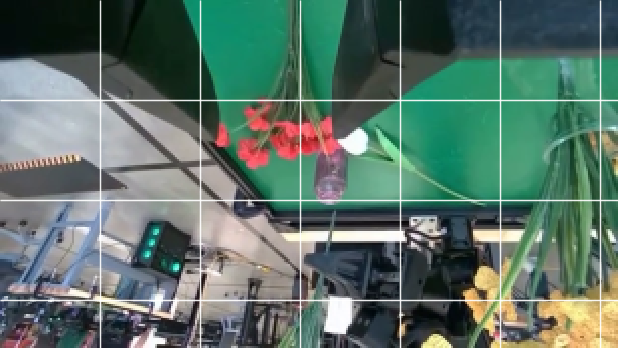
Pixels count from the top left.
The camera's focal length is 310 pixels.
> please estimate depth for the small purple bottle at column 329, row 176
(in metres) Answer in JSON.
{"value_m": 0.422}
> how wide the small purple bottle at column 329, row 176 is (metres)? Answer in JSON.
{"value_m": 0.042}
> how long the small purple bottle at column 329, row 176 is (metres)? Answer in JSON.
{"value_m": 0.069}
